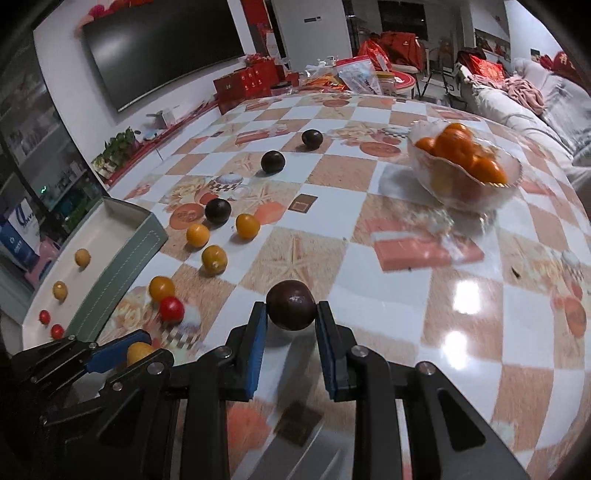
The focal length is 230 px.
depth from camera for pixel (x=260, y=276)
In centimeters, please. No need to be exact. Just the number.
16
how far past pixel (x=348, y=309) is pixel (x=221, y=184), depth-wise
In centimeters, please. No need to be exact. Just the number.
12
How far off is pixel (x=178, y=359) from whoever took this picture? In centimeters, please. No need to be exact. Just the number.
13
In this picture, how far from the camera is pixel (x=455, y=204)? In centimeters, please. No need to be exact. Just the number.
16
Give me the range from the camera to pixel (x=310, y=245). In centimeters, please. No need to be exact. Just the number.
17
